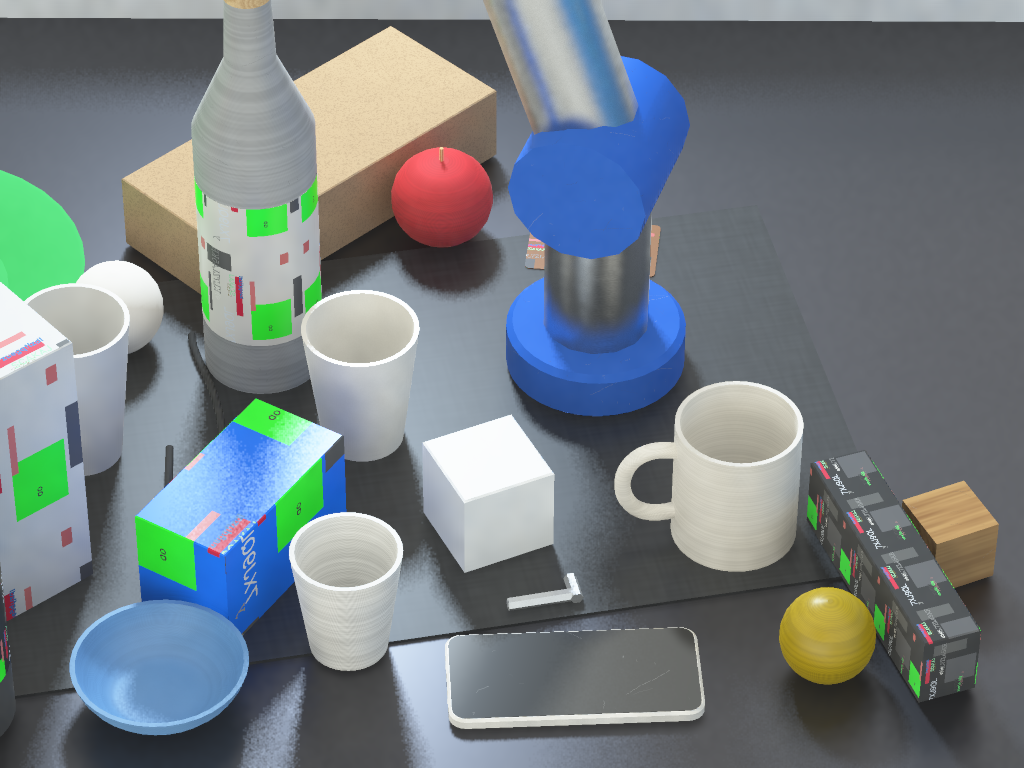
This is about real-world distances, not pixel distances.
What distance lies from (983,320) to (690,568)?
30.8cm

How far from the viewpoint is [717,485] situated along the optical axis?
2402 mm

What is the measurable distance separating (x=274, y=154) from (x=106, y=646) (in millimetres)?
317

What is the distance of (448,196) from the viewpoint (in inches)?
103.75

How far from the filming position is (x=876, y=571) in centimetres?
238.0

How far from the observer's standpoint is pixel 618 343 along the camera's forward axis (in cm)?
254.1

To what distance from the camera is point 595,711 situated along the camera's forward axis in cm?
234.8

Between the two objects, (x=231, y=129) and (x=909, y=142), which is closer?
(x=231, y=129)

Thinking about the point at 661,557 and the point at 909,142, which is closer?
the point at 661,557

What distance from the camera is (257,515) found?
2.369 metres

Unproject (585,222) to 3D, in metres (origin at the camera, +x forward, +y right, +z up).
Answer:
(2.456, 0.045, 0.098)

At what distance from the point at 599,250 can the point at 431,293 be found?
8.11 inches

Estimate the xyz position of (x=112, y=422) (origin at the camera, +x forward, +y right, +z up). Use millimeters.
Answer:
(2487, -246, -24)

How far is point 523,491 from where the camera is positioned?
242.1 cm

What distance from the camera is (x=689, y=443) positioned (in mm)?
2458

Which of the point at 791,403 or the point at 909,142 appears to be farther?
the point at 909,142

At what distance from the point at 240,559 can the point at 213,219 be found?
0.239 metres
